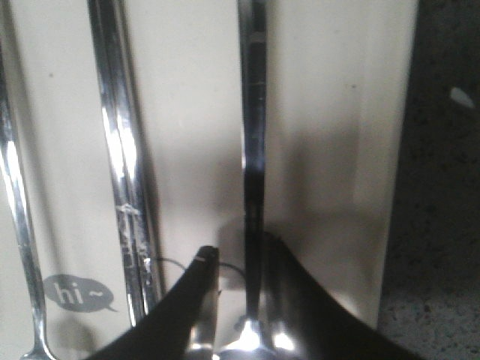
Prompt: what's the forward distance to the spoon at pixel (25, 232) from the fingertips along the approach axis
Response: 2.6 cm

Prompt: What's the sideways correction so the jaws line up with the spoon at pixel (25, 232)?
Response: Left 8.4 cm

